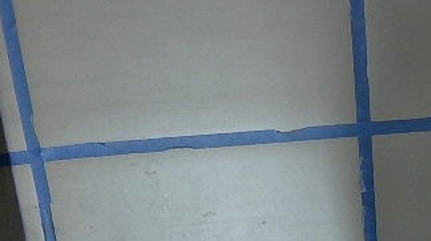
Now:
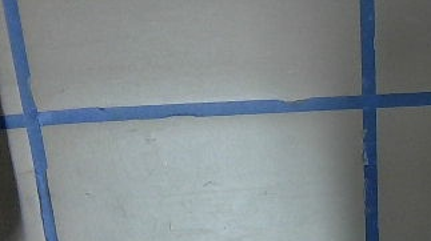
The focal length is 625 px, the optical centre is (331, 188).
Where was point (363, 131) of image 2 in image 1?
[359, 158]
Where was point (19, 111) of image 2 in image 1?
[23, 147]
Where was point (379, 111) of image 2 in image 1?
[374, 138]
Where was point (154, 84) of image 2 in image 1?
[152, 118]
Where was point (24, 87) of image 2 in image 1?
[28, 124]
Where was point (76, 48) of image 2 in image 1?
[77, 86]
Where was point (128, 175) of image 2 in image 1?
[130, 207]
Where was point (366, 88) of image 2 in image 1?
[360, 116]
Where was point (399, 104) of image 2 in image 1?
[394, 131]
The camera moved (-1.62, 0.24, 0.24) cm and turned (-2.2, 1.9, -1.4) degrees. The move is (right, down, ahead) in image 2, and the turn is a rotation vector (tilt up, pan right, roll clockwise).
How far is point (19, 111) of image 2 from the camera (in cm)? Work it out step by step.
In image 1: (23, 147)
Lens distortion: small
Without the rotation = (23, 147) rotated by (2.2, -1.9, 1.4) degrees = (-3, 114)
Disparity in x = -3 − 19 = -22 px
Pixels from centre = -3 − 331 = -334 px
Depth = (focal length × move right − pixels from centre × move ahead) / disparity = (625 × (-1.62) − (-334) × 0.24) / (-22) = (-1012.5 − (-80.16)) / (-22) = -932.34 / (-22) = 42.4 cm
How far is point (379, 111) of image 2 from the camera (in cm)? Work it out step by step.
In image 1: (374, 138)
Lens distortion: small
Without the rotation = (374, 138) rotated by (2.2, -1.9, 1.4) degrees = (355, 115)
Disparity in x = 355 − 379 = -24 px
Pixels from centre = 355 − 331 = 24 px
Depth = (focal length × move right − pixels from centre × move ahead) / disparity = (625 × (-1.62) − 24 × 0.24) / (-24) = (-1012.5 − 5.76) / (-24) = -1018.26 / (-24) = 42.4 cm
